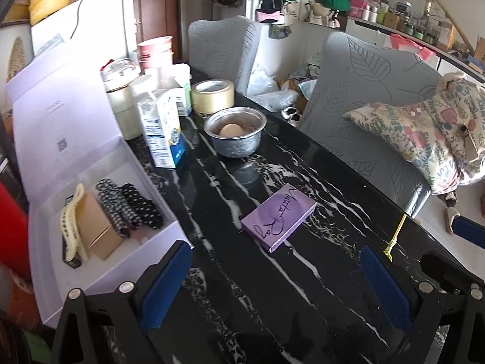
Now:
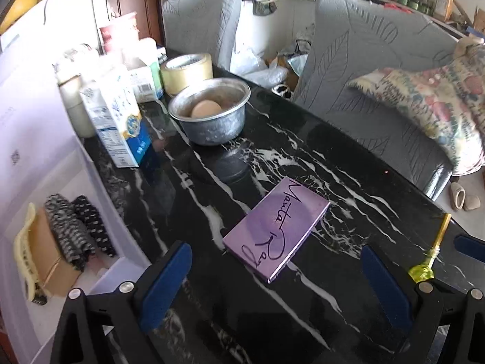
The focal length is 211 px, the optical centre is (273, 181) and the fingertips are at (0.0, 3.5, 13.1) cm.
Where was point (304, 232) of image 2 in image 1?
[297, 220]
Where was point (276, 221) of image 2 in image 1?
[278, 211]
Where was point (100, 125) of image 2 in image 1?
[150, 132]
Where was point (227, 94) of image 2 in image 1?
[246, 119]
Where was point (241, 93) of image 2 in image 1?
[259, 120]
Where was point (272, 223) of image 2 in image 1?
[275, 212]
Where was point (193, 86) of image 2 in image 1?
[222, 111]
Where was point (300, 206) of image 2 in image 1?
[295, 203]
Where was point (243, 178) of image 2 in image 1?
[257, 183]
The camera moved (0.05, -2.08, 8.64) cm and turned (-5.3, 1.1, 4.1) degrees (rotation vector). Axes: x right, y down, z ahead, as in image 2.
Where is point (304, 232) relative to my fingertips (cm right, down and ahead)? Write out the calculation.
In image 1: (297, 220)
Lens distortion: small
Without the rotation = (297, 220) rotated by (5.3, -1.1, -4.1) degrees = (295, 198)
Shift in y = 198 - 232 = -34 px
Pixels from centre = 198 - 181 = 17 px
Depth = (focal length × move down - pixels from centre × move ahead) / shift = (211 × (-2.08) - 17 × 8.64) / (-34) = (-438.88 - 146.88) / (-34) = -585.76 / (-34) = 17.2 cm
Right of the camera = (x - centre x) × depth / focal length = (304 - 273) × 17.2 / 211 = 2.5 cm
Down from the camera = (y - centre y) × depth / focal length = (232 - 181) × 17.2 / 211 = 4.2 cm
Offset = (right, down, depth) - fingertips = (2.5, 4.2, 17.2) - (0.0, 3.5, 13.1) = (2.5, 0.7, 4.1) cm
If I closed now, would that point be between the fingertips? no
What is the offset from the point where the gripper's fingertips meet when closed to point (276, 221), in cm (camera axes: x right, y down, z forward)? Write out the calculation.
In image 1: (278, 211)
Lens distortion: small
Without the rotation = (278, 211) rotated by (5.3, -1.1, -4.1) degrees = (275, 191)
Shift in y = 191 - 221 = -30 px
Pixels from centre = 191 - 181 = 10 px
Depth = (focal length × move down - pixels from centre × move ahead) / shift = (211 × (-2.08) - 10 × 8.64) / (-30) = (-438.88 - 86.4) / (-30) = -525.28 / (-30) = 17.5 cm
Right of the camera = (x - centre x) × depth / focal length = (276 - 273) × 17.5 / 211 = 0.2 cm
Down from the camera = (y - centre y) × depth / focal length = (221 - 181) × 17.5 / 211 = 3.3 cm
Offset = (right, down, depth) - fingertips = (0.2, 3.3, 17.5) - (0.0, 3.5, 13.1) = (0.2, -0.2, 4.4) cm
If I closed now, would that point be between the fingertips? no
